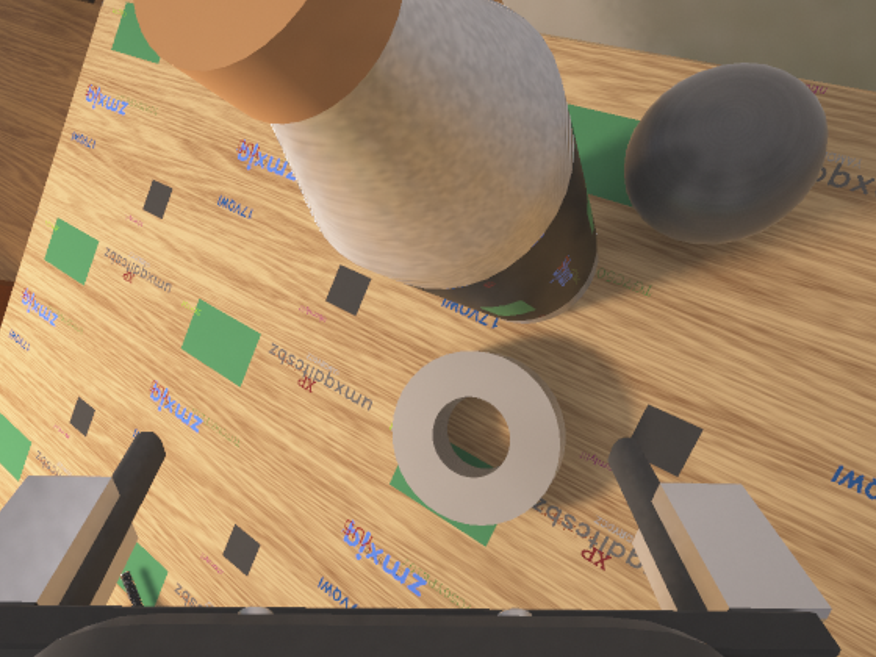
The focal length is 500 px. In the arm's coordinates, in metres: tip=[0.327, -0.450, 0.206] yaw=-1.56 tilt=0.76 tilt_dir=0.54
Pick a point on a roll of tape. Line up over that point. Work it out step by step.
Roll of tape: at (446, 468)
Spot straight below the gripper: (497, 408)
Error right in the picture ≈ -0.016 m
Error up in the picture ≈ -0.024 m
Picture right, in the arm's axes = (cos(yaw), sin(yaw)) = (cos(-1.56), sin(-1.56)) = (0.011, -1.000)
Picture up, in the arm's axes = (-sin(yaw), cos(yaw)) = (1.000, 0.011)
Move = error right * picture right + error up * picture up = -0.016 * (0.011, -1.000) + (-0.024) * (1.000, 0.011) = (-0.024, 0.016) m
New position = tip + move = (0.327, -0.450) + (-0.024, 0.016) = (0.303, -0.434) m
Distance to move = sqrt((-0.024)^2 + 0.016^2) = 0.029 m
Already lined up (within 0.02 m)? 0.029 >= 0.02, so no
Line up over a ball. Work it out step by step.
Ball: at (726, 154)
Spot straight below the gripper: (497, 408)
Error right in the picture ≈ 0.076 m
Error up in the picture ≈ 0.077 m
Picture right, in the arm's axes = (cos(yaw), sin(yaw)) = (cos(-1.56), sin(-1.56)) = (0.011, -1.000)
Picture up, in the arm's axes = (-sin(yaw), cos(yaw)) = (1.000, 0.011)
Move = error right * picture right + error up * picture up = 0.076 * (0.011, -1.000) + 0.077 * (1.000, 0.011) = (0.078, -0.075) m
New position = tip + move = (0.327, -0.450) + (0.078, -0.075) = (0.405, -0.525) m
Distance to move = sqrt(0.078^2 + (-0.075)^2) = 0.108 m
Already lined up (within 0.02 m)? 0.108 >= 0.02, so no
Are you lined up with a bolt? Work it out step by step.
Bolt: at (130, 588)
Spot straight below the gripper: (497, 408)
Error right in the picture ≈ -0.212 m
Error up in the picture ≈ -0.116 m
Picture right, in the arm's axes = (cos(yaw), sin(yaw)) = (cos(-1.56), sin(-1.56)) = (0.011, -1.000)
Picture up, in the arm's axes = (-sin(yaw), cos(yaw)) = (1.000, 0.011)
Move = error right * picture right + error up * picture up = -0.212 * (0.011, -1.000) + (-0.116) * (1.000, 0.011) = (-0.118, 0.211) m
New position = tip + move = (0.327, -0.450) + (-0.118, 0.211) = (0.209, -0.239) m
Distance to move = sqrt((-0.118)^2 + 0.211^2) = 0.242 m
Lined up (within 0.02 m)? 0.242 >= 0.02, so no
